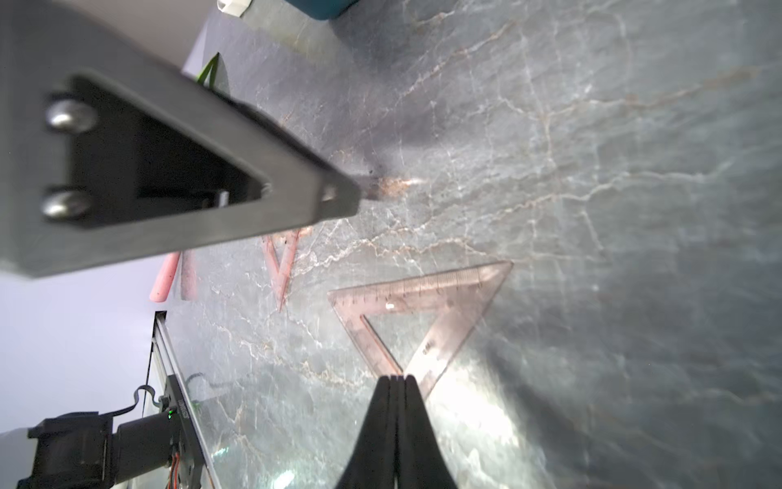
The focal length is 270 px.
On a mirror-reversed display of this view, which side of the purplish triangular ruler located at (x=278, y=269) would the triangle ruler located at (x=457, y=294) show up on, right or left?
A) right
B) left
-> B)
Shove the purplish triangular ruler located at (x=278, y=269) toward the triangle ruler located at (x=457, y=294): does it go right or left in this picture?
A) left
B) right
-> B)
